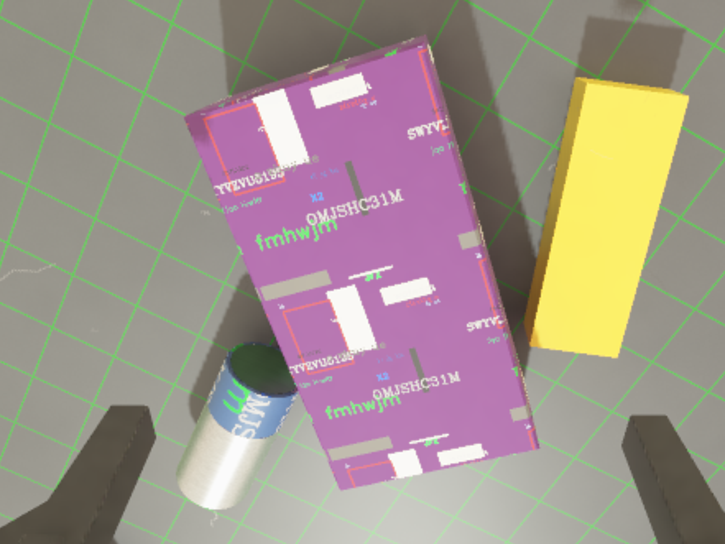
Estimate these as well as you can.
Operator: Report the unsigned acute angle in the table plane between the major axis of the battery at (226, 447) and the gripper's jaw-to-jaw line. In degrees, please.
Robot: 66 degrees
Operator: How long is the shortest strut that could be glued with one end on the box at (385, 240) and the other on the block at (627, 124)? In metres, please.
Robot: 0.005 m
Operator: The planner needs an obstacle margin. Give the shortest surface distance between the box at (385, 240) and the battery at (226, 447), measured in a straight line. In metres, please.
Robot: 0.007 m
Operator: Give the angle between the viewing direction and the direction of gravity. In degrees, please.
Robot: 25 degrees
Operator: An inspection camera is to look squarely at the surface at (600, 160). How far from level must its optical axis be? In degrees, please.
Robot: 90 degrees
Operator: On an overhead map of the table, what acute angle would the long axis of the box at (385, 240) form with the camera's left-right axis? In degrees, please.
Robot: 71 degrees
